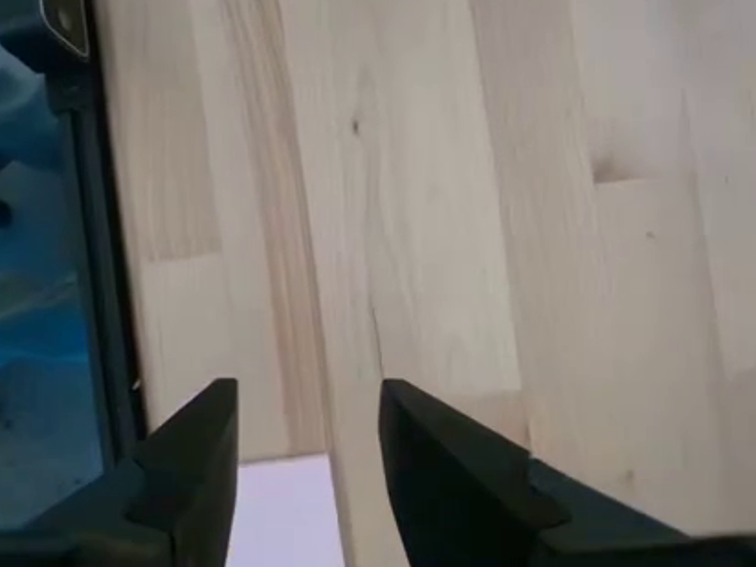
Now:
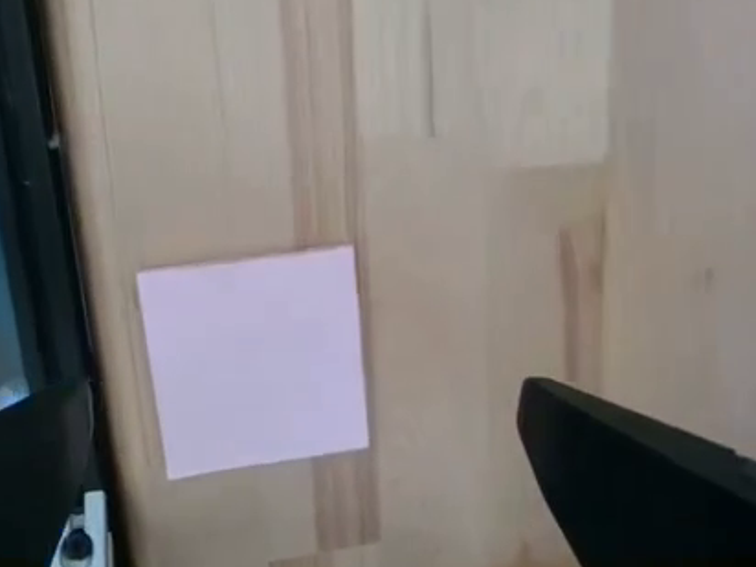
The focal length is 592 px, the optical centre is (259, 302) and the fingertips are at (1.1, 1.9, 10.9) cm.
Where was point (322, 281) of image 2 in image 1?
[307, 479]
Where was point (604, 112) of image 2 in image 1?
[515, 357]
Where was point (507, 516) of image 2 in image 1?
out of view
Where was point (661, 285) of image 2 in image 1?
[589, 482]
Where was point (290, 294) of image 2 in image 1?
[285, 488]
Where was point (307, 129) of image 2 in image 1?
[293, 374]
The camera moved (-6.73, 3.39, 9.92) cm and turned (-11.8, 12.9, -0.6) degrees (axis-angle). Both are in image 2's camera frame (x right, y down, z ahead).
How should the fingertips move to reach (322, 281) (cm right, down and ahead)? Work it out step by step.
In image 1: (307, 479)
Lens distortion: small
Without the rotation = (307, 479) rotated by (11.8, -12.9, 0.6) degrees = (172, 352)
Disparity in x = 172 - 322 = -150 px
Pixels from centre = 172 - 259 = -87 px
Depth = (focal length · move right - pixels from centre · move ahead) / disparity = (592 · (-6.73) - (-87) · 9.92) / (-150) = (-3984.16 - (-863.04)) / (-150) = -3121.12 / (-150) = 20.8 cm
Right of the camera = (x - centre x) · depth / focal length = (322 - 259) · 20.8 / 592 = 2.2 cm
Down from the camera = (y - centre y) · depth / focal length = (281 - 302) · 20.8 / 592 = -0.7 cm
Offset = (right, down, depth) - fingertips = (2.2, -0.7, 20.8) - (1.1, 1.9, 10.9) = (1.1, -2.6, 9.9) cm
Would closing now pinch that exact spot? no
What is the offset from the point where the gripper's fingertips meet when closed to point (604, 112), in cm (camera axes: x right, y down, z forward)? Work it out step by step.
In image 1: (515, 357)
Lens distortion: small
Without the rotation = (515, 357) rotated by (11.8, -12.9, 0.6) degrees = (369, 236)
Disparity in x = 369 - 604 = -235 px
Pixels from centre = 369 - 259 = 110 px
Depth = (focal length · move right - pixels from centre · move ahead) / disparity = (592 · (-6.73) - 110 · 9.92) / (-235) = (-3984.16 - 1091.2) / (-235) = -5075.36 / (-235) = 21.6 cm
Right of the camera ≈ 12.8 cm
Down from the camera ≈ -7.0 cm
Offset = (right, down, depth) - fingertips = (12.8, -7.0, 21.6) - (1.1, 1.9, 10.9) = (11.7, -8.9, 10.7) cm
Would closing now pinch that exact spot? no
